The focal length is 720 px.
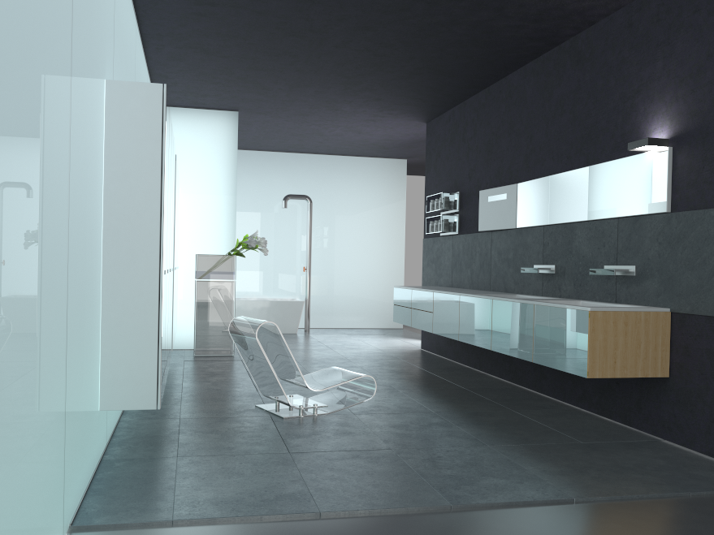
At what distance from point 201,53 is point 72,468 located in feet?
19.0

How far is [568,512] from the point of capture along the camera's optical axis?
412 cm

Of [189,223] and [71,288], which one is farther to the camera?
[189,223]

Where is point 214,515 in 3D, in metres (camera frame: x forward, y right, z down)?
(3.87, -0.77, 1.34)

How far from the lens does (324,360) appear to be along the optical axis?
10.3m

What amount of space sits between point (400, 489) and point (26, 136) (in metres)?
2.98

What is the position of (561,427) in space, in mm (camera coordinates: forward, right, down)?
(6278, 1788, 1398)

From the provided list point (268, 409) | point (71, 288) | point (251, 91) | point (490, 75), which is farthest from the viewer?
point (251, 91)

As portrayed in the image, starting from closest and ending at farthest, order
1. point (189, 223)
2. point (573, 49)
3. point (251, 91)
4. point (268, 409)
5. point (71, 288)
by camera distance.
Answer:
point (71, 288) < point (268, 409) < point (573, 49) < point (251, 91) < point (189, 223)

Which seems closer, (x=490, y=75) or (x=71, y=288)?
(x=71, y=288)

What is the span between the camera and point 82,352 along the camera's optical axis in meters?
4.01

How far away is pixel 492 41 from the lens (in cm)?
769

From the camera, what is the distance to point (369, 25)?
7.26 m

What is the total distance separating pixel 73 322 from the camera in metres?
3.69

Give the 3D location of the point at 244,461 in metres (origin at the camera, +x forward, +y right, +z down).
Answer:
(4.95, -0.77, 1.34)

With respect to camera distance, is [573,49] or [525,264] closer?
[573,49]

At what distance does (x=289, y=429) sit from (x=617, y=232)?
11.2 ft

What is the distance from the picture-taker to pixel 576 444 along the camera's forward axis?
5673mm

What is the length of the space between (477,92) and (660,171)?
14.3ft

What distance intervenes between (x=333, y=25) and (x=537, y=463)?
4670 mm

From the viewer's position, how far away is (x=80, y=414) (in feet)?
13.1

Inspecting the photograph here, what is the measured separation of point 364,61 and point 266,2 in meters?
2.04

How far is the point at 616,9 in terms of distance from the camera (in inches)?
262
